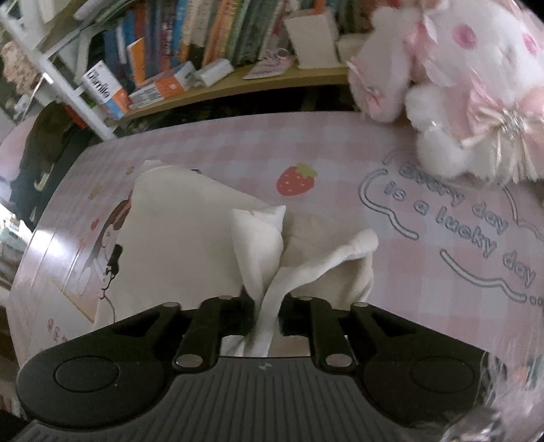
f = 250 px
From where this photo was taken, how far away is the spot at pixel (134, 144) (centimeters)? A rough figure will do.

About 44 centimeters

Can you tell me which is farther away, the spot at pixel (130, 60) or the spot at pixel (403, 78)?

The spot at pixel (130, 60)

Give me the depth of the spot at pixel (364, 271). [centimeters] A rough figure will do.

About 14 centimeters

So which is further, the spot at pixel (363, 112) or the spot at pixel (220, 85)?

The spot at pixel (220, 85)

